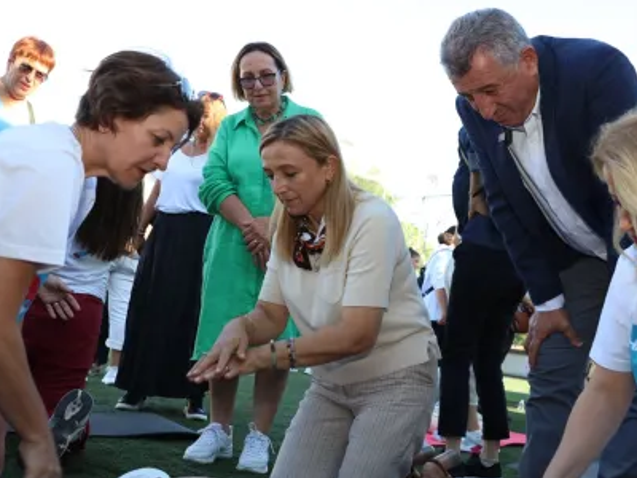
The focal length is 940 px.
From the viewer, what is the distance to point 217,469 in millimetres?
3695

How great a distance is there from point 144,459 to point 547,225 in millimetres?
1855

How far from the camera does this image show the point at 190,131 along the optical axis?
6.87 ft

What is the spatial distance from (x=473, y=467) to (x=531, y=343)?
1.19 meters

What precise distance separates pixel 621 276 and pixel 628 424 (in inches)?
27.0

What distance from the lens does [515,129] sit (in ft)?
8.95

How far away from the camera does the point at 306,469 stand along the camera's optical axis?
298cm

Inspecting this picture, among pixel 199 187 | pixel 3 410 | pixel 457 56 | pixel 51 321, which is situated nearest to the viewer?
pixel 3 410

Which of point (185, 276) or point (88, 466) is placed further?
point (185, 276)

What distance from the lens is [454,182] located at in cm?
412

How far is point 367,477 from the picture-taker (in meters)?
2.83

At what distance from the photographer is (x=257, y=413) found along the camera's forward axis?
379 centimetres

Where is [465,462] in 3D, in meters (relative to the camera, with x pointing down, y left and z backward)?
(0.96, -0.63, -3.99)

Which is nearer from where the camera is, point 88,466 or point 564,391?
point 564,391

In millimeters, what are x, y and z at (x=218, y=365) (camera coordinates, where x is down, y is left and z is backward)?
(337, 264, -2529)

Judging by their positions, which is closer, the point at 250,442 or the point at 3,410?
the point at 3,410

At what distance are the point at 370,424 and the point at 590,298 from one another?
2.55 feet

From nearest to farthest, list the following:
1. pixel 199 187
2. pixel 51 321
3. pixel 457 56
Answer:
pixel 457 56, pixel 51 321, pixel 199 187

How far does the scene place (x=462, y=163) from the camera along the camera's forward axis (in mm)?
4001

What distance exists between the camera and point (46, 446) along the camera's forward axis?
1.79 metres

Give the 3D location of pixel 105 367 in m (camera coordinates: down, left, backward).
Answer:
(0.97, 1.60, -7.24)

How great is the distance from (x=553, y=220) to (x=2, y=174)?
164 centimetres

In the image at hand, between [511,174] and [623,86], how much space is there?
1.39 ft
